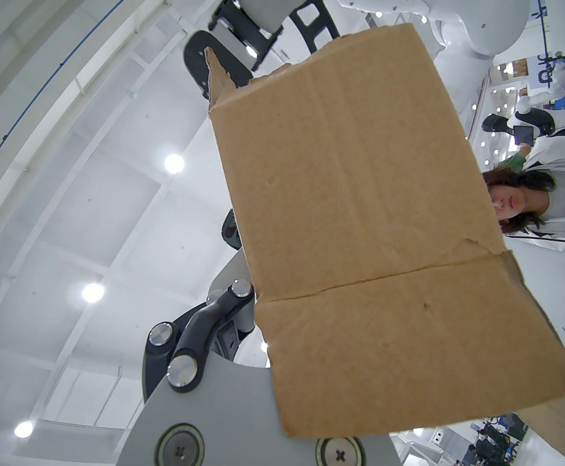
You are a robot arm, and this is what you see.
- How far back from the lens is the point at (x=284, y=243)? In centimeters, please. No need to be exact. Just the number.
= 12
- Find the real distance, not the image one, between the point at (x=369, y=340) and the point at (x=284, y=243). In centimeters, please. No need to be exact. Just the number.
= 7
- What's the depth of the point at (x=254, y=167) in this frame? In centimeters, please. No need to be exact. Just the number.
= 13
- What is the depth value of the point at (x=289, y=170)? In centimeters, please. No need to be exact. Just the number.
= 12
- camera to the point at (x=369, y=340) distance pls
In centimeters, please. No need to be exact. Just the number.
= 10
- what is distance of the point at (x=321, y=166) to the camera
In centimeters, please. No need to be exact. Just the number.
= 12
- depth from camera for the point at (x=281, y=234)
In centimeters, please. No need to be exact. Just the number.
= 12
